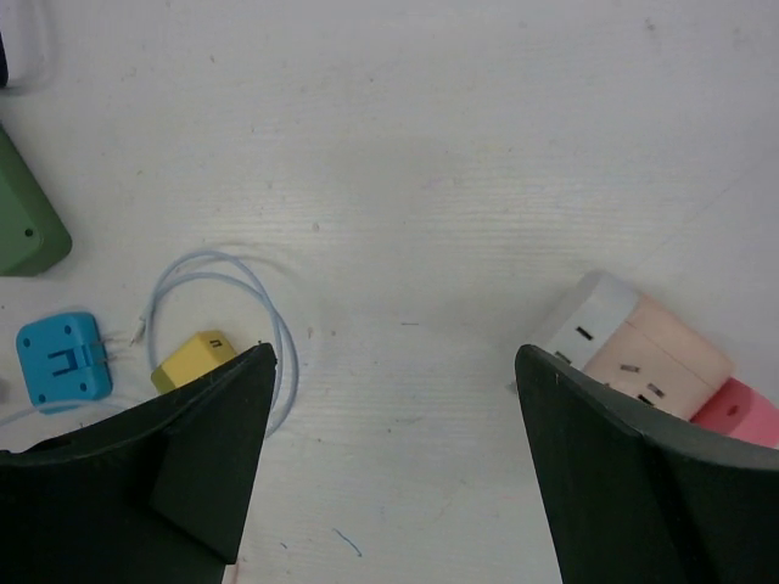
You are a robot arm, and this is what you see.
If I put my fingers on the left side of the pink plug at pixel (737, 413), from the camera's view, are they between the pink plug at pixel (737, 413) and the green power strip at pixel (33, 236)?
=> yes
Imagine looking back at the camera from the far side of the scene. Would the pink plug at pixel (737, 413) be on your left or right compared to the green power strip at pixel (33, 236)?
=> left
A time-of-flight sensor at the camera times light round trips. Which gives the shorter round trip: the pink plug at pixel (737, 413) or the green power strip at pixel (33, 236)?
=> the pink plug
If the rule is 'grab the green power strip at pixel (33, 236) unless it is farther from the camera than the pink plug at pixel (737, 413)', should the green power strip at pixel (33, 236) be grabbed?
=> no
